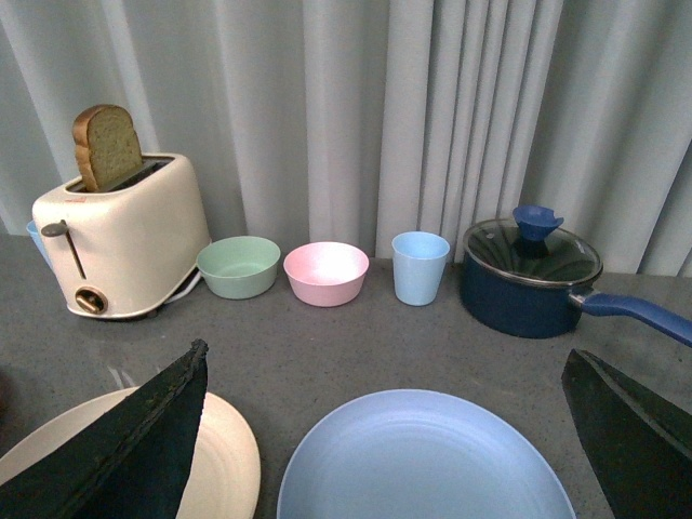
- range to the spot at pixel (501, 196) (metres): 0.627
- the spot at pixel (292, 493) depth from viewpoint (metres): 0.335
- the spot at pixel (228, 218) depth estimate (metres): 0.732
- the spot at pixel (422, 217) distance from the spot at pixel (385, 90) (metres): 0.194
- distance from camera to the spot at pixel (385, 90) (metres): 0.568
